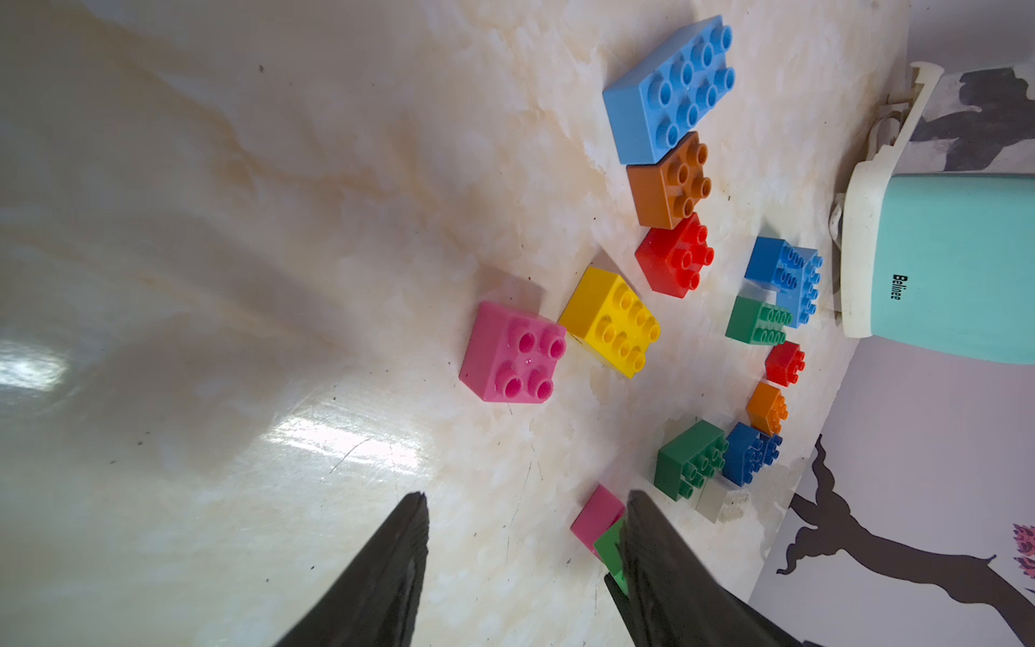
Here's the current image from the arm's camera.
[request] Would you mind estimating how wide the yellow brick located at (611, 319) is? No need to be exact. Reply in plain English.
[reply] The physical width of the yellow brick located at (611, 319) comes out to 3 cm.
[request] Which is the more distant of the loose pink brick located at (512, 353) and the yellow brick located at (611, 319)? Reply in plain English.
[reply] In terms of distance to the camera, between the loose pink brick located at (512, 353) and the yellow brick located at (611, 319) the larger belongs to the yellow brick.
